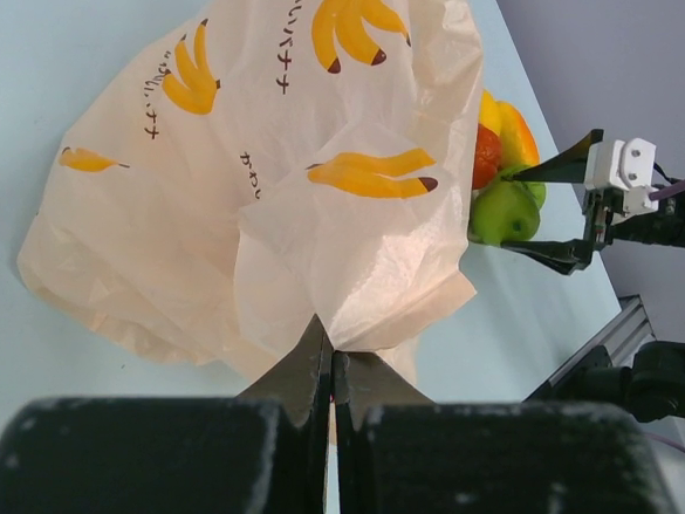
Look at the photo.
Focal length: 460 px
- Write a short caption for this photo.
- Robot grippers with a banana-print bag and colorful fruit
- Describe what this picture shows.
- A dark gripper in the foreground holds a pale bag printed with yellow bananas over a light blue surface, while another gripper at the right reaches toward a green fruit-like object beside red and yellow-orange ones.
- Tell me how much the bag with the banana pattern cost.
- The photo doesn't show what the bag cost, so I can't tell.
- Guess how far the fake fruits @ [487, 157] is from the lens.
- approx. 525 millimetres
